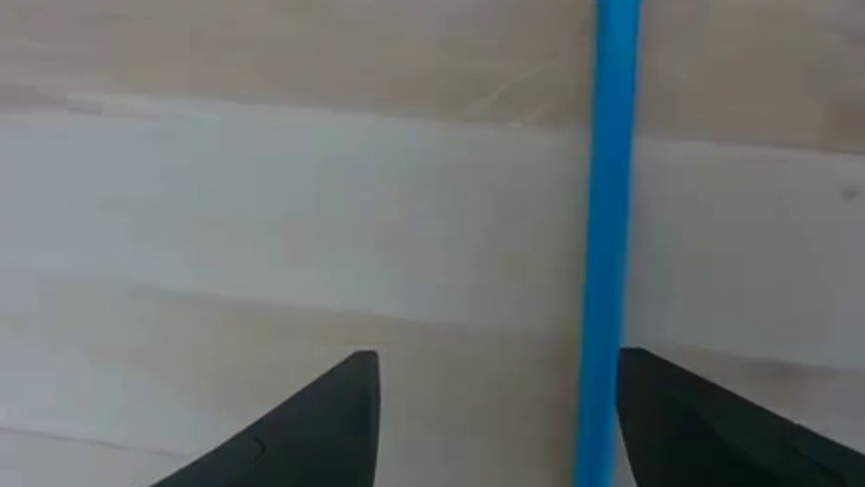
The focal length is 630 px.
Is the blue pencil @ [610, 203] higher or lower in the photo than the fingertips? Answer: In the photo, the blue pencil @ [610, 203] appears higher than the fingertips.
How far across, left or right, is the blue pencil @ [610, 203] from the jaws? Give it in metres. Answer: Looks like 0.023 metres right.
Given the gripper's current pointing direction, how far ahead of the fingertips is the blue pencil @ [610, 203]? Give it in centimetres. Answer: Roughly 2.5 centimetres.
